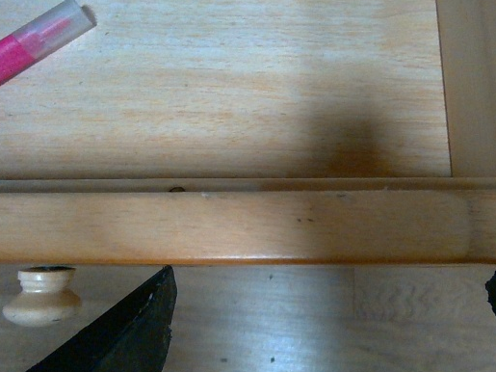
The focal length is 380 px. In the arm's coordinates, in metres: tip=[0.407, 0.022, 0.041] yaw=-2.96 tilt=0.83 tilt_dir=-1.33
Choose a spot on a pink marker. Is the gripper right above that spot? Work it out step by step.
Pink marker: pixel (29, 40)
Going straight down, the gripper lands at: (324, 275)
Offset right in the image ≈ -0.155 m
Offset up in the image ≈ 0.125 m
Image right, in the arm's axes = (cos(yaw), sin(yaw)) = (cos(-2.96), sin(-2.96)) = (-0.984, -0.181)
Image up, in the arm's axes = (-sin(yaw), cos(yaw)) = (0.181, -0.984)
Move = offset right × image right + offset up × image up = -0.155 × (-0.984, -0.181) + 0.125 × (0.181, -0.984) = (0.175, -0.095) m
Goal = tip + move = (0.407, 0.022) + (0.175, -0.095) = (0.582, -0.073) m
Distance to move = √(0.175² + (-0.095)²) = 0.199 m
Lined up (within 0.02 m)? 0.199 ≥ 0.02, so no
